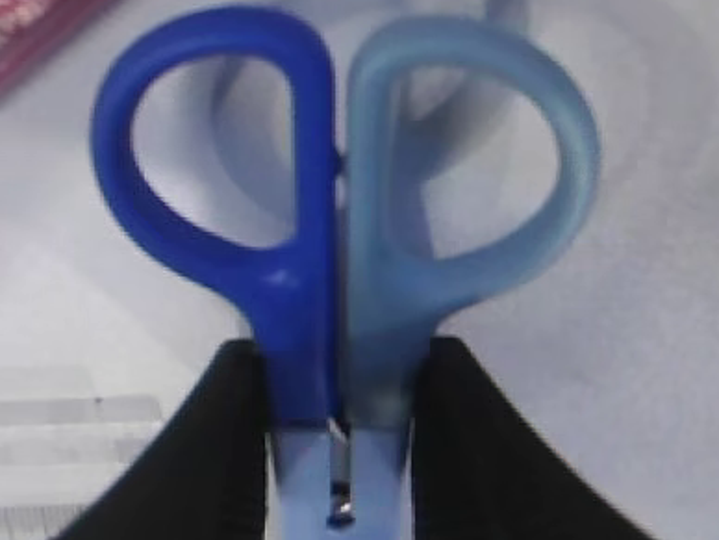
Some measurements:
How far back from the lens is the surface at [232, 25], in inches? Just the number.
3.5
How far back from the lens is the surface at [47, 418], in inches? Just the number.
5.3
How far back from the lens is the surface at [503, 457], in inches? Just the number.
3.5
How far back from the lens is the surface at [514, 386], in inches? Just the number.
5.1
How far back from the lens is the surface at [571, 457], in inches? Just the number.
5.4
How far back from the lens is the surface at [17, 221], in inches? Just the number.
4.6
